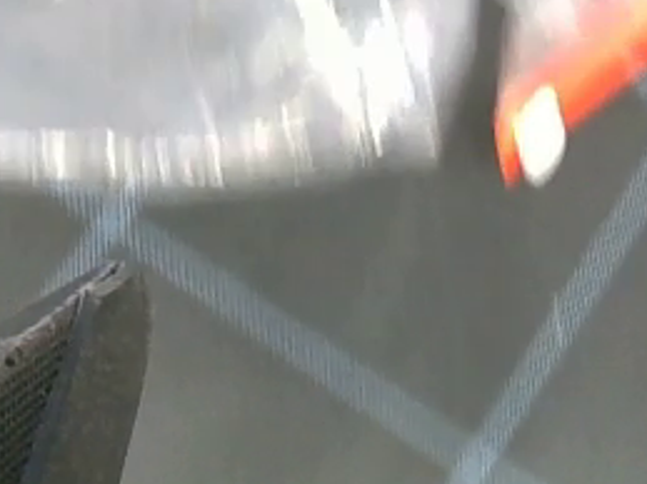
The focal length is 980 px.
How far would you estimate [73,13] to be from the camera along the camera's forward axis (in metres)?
0.211

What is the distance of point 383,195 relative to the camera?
0.237 metres

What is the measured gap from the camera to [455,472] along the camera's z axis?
23.9 centimetres

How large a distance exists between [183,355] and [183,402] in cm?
1.1

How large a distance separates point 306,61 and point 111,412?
96 mm

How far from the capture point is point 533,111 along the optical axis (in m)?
0.228

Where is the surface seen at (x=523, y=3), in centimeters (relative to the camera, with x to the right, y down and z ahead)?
(5.0, -6.0, 23.9)

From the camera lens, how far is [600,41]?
23.6cm

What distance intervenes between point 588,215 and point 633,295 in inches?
0.96

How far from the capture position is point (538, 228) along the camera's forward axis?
0.245 meters

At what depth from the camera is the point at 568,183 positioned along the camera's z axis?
0.810ft

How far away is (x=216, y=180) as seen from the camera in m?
0.229

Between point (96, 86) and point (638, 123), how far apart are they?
136 millimetres

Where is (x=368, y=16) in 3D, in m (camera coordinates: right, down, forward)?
(0.010, -0.048, 0.207)

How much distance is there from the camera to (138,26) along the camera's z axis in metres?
0.212

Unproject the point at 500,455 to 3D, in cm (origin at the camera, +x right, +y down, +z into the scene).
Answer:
(4.4, 5.2, 24.1)

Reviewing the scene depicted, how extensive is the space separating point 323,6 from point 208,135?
0.039m
